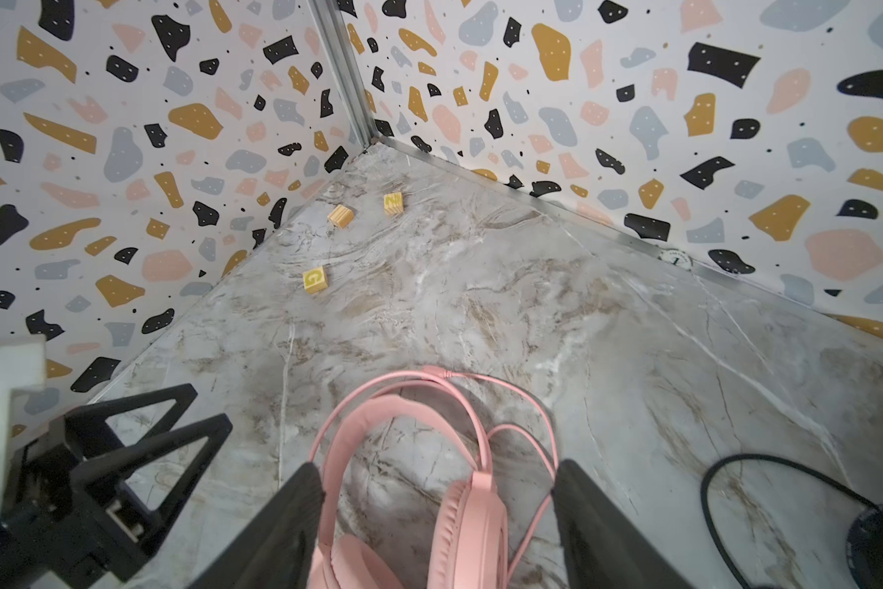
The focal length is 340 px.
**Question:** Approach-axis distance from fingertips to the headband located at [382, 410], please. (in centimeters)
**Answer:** 20.5 cm

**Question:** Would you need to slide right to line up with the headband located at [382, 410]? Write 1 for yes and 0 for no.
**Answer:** 0

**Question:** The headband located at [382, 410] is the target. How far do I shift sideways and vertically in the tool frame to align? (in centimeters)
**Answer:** 5.7 cm to the left, then 18.6 cm down

